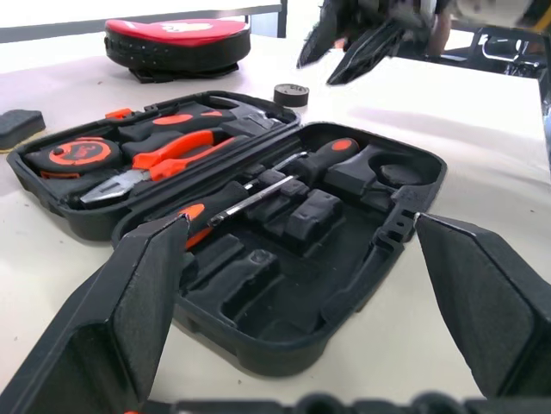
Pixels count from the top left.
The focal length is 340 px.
(1) So how far away from us is the spot at pixel column 513, row 308 in this picture, in centimeters? Roughly is fine.
Solution: about 6 centimetres
(2) Tell me how far into the scene the spot at pixel column 287, row 211 sits, measured from the camera. Answer in centimeters. Roughly is fine.
Solution: about 23 centimetres
(3) Is the spot at pixel column 349, row 141 nearer the camera than the spot at pixel column 294, row 383, or is it the reverse?
Solution: the spot at pixel column 294, row 383
(4) Please tell me the depth of the spot at pixel column 399, row 210 as seen from the camera. Answer in centimeters. Roughly is fine.
Solution: about 23 centimetres
(5) How far away does the spot at pixel column 61, row 133 sit from the point where this was shot, in centimeters? Roughly is fine.
Solution: about 28 centimetres
(6) Distance, the spot at pixel column 61, row 133 to the spot at pixel column 513, row 308, in centimeters? Roughly is fine.
Solution: about 32 centimetres
(7) what is distance of the spot at pixel column 128, row 262 to the camera
Answer in centimeters. Roughly is fine.
Solution: about 7 centimetres
